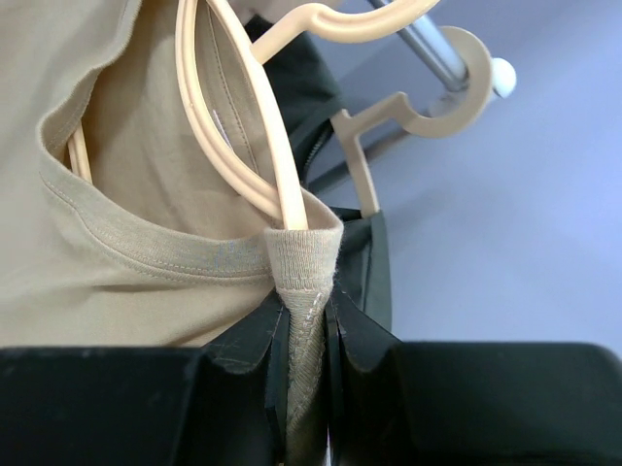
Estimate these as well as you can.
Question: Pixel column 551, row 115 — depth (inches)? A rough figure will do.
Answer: 14 inches

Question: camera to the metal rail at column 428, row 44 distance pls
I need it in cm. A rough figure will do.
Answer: 24 centimetres

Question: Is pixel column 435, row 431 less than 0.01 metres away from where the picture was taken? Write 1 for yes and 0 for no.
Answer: 0

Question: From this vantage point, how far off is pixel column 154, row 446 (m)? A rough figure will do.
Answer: 0.03 metres

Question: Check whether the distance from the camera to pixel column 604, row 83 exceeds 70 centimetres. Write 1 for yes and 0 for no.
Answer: 0

